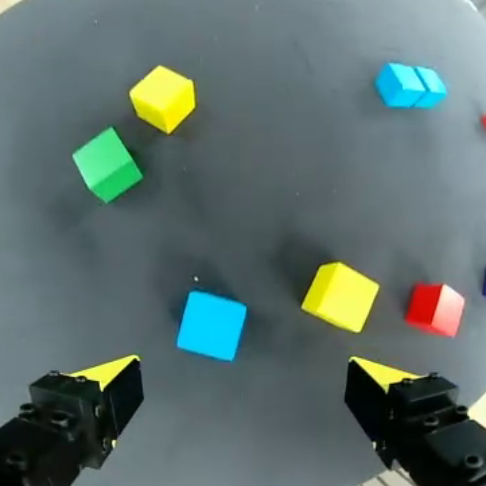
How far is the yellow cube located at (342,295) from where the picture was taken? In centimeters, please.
Estimated at 14.6 centimetres.
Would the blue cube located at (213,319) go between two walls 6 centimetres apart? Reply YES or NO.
YES
